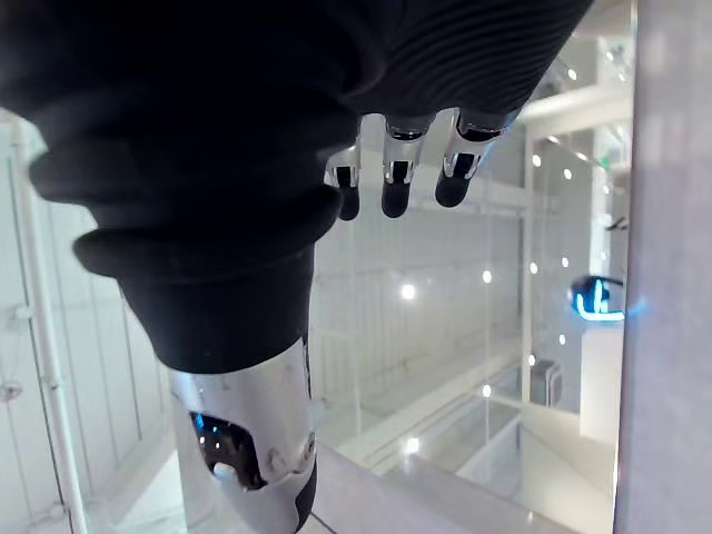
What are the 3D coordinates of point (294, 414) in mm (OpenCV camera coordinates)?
(-11, 29, 71)

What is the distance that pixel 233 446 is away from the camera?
6.7 cm

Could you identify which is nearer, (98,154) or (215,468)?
(98,154)

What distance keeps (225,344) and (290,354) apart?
0.55 inches

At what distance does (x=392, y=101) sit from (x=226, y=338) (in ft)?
0.22

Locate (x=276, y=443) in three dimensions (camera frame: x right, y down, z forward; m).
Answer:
(-0.015, 0.034, 0.069)

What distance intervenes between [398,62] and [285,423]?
0.08 metres

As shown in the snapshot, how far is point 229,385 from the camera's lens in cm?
6.3

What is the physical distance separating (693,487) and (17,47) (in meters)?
0.51

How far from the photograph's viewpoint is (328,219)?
61 mm

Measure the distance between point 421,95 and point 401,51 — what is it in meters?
0.01

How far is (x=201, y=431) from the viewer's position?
67 millimetres

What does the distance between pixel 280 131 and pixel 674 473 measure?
47.6 centimetres

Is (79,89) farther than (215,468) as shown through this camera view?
No

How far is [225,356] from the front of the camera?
0.06 m

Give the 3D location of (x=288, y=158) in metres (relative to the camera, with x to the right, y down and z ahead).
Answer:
(-0.009, -0.019, 0.051)

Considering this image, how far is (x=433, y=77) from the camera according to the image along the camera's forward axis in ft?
0.23

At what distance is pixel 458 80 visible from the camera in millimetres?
70

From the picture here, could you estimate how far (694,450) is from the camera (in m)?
0.31

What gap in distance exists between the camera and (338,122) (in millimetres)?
57

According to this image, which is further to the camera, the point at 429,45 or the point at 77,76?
the point at 429,45
